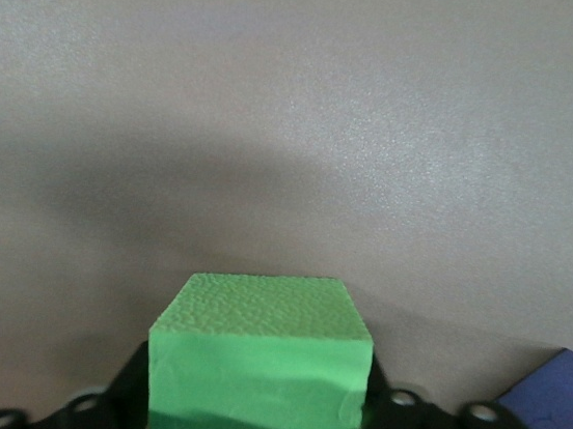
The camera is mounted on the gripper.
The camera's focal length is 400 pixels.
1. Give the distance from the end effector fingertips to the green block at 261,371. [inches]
Roughly 2.4 inches.
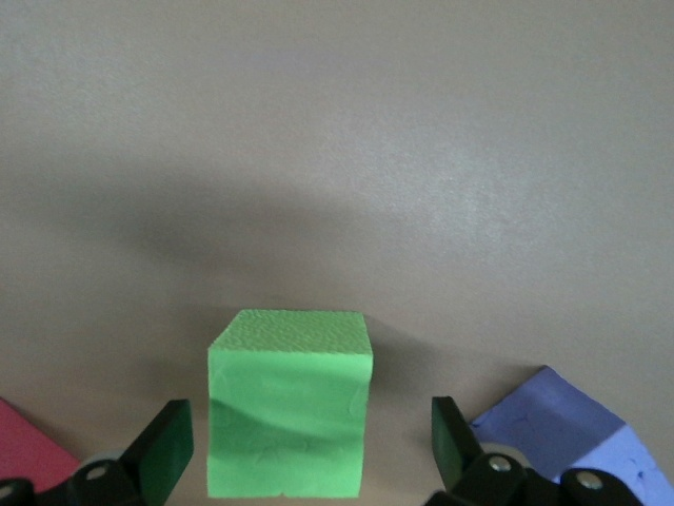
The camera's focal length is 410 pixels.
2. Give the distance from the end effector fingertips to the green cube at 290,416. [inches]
Roughly 0.7 inches.
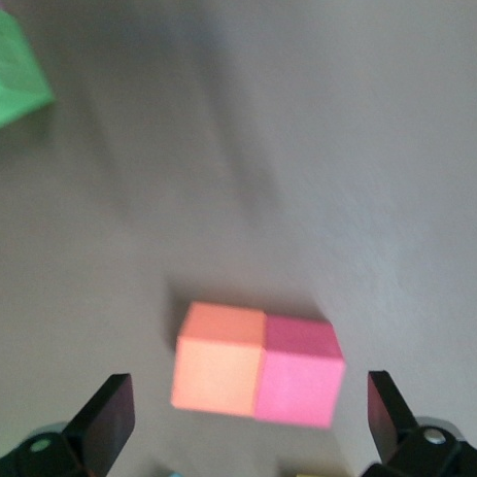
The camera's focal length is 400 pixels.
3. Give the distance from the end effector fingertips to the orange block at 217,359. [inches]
Roughly 5.3 inches.
